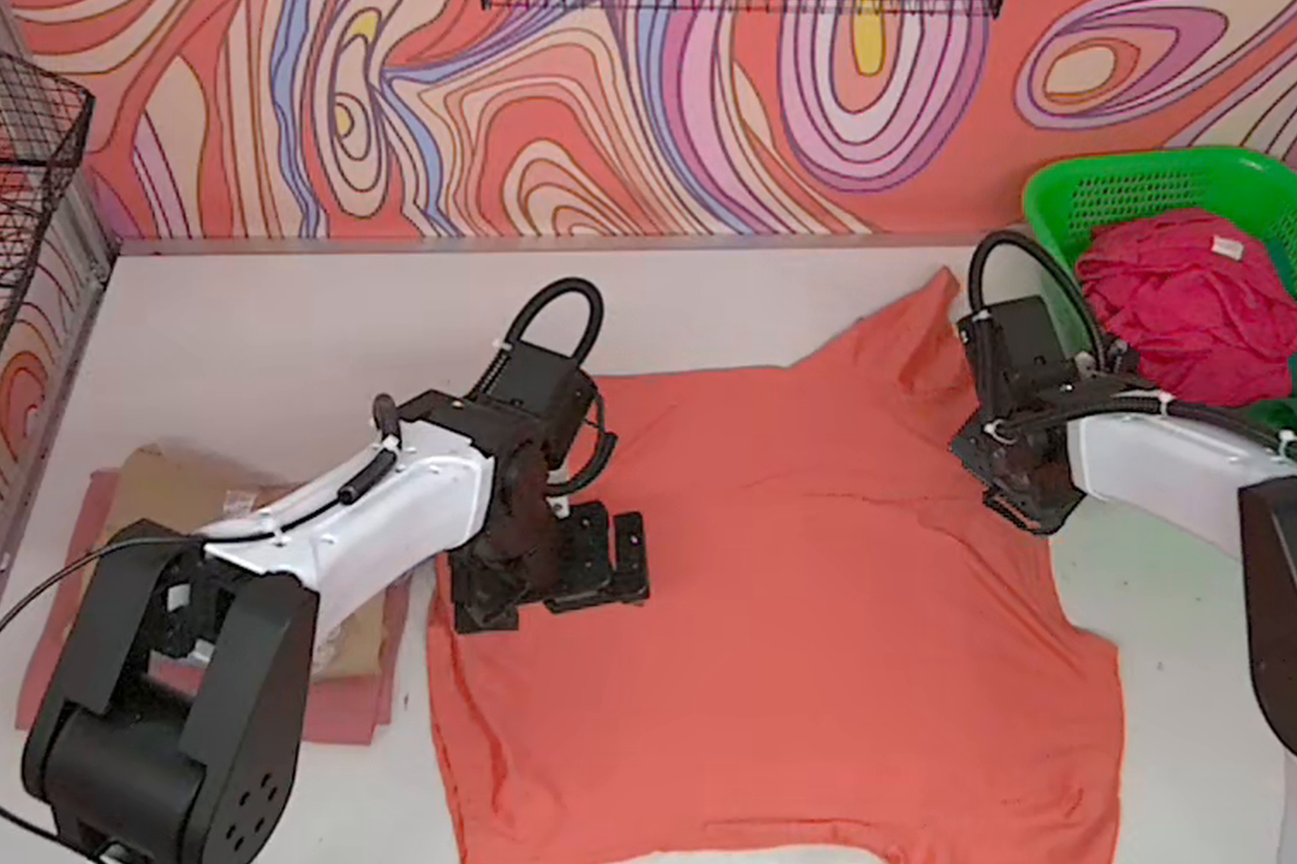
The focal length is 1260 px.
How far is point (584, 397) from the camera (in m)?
0.82
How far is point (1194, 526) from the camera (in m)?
0.66
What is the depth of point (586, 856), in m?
0.86
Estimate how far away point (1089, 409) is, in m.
0.74
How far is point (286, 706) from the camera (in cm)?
51.5
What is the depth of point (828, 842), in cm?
85.2
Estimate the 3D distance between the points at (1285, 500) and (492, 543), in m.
0.44
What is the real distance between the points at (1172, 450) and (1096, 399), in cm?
9.4
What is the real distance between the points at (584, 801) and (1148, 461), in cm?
44.9
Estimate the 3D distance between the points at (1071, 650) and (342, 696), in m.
0.54
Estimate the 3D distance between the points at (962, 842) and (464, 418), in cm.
46.0
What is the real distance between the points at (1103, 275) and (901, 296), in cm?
18.7
